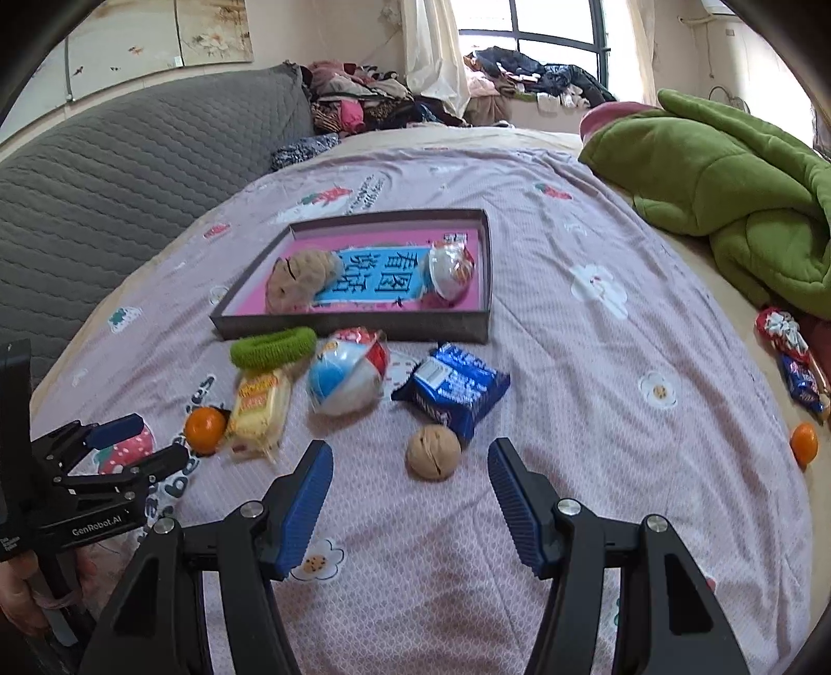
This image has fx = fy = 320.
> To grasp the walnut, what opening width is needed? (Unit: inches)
1.3
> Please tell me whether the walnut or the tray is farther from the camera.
tray
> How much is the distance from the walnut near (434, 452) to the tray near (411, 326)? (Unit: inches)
4.9
